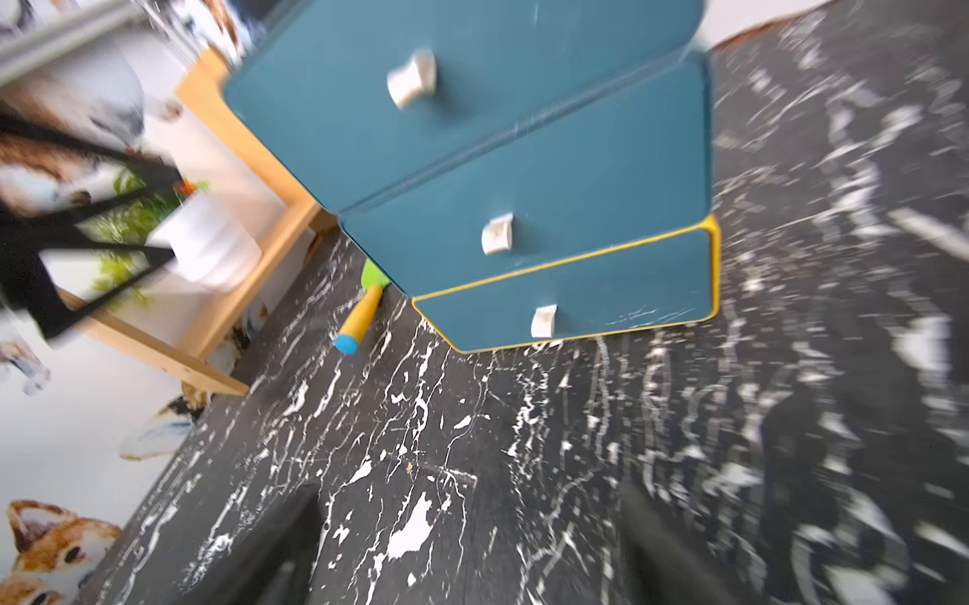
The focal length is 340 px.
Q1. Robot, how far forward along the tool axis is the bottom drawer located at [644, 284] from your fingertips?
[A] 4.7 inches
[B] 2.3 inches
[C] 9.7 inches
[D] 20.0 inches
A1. A

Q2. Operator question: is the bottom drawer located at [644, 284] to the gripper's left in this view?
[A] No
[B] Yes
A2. A

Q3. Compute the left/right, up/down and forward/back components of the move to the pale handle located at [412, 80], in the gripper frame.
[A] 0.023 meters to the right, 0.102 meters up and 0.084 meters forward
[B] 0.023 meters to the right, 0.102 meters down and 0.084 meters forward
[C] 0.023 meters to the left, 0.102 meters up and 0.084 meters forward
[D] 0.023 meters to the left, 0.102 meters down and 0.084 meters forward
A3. C

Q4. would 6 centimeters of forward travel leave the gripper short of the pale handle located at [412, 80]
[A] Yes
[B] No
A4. A

